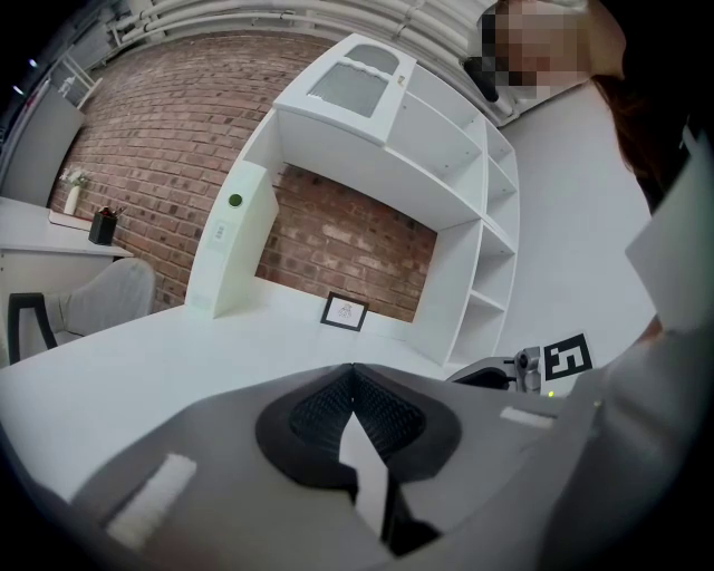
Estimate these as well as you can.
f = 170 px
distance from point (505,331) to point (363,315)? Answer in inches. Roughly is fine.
Somewhere around 35 in.
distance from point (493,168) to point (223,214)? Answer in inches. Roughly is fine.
Somewhere around 39 in.
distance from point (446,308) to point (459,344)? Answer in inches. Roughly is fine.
Somewhere around 13 in.
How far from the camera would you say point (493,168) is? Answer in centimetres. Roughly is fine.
I'd estimate 53 cm.
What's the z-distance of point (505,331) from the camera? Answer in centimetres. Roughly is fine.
Looks like 76 cm.
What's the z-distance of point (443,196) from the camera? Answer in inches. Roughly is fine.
I'd estimate 18 in.
